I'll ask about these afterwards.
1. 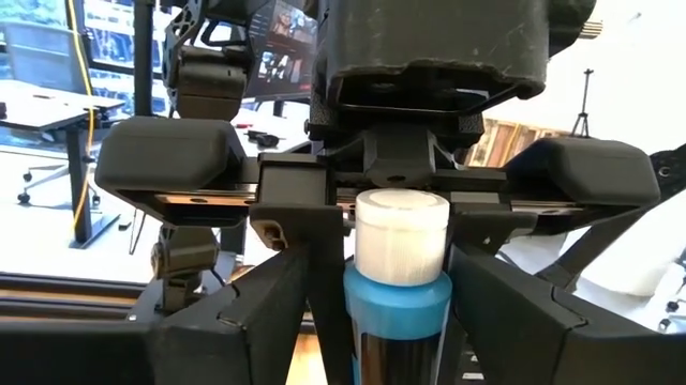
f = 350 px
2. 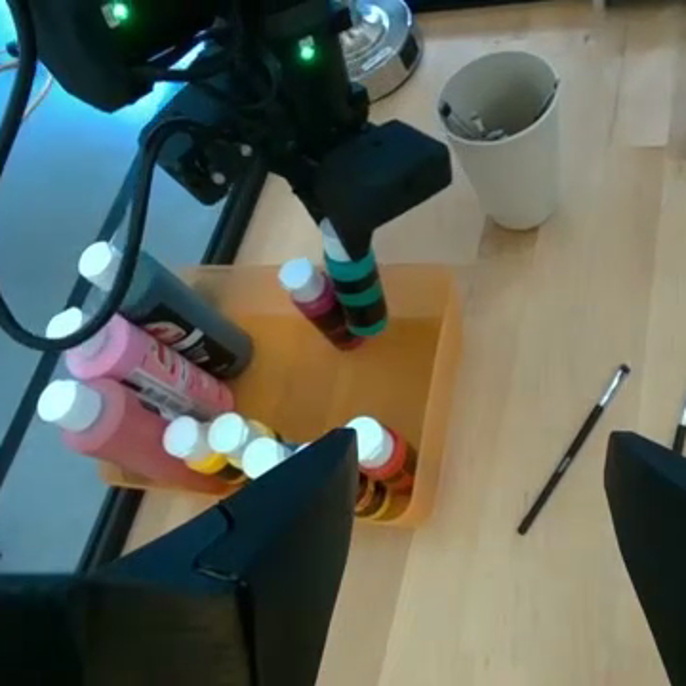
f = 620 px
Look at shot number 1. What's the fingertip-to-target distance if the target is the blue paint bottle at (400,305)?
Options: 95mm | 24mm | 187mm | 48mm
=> 24mm
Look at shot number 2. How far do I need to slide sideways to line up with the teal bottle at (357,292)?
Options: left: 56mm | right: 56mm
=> left: 56mm
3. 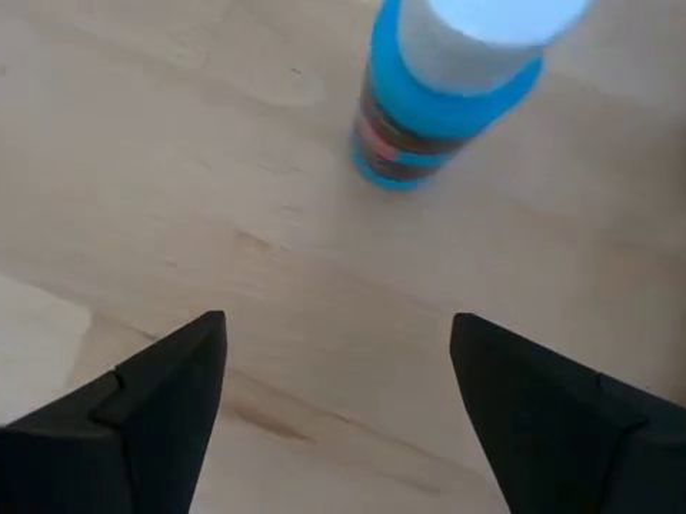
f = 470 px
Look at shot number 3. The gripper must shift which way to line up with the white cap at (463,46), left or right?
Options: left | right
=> right
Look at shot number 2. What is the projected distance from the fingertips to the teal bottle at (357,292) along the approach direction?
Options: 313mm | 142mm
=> 313mm
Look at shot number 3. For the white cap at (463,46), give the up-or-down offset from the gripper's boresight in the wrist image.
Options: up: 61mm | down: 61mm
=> up: 61mm
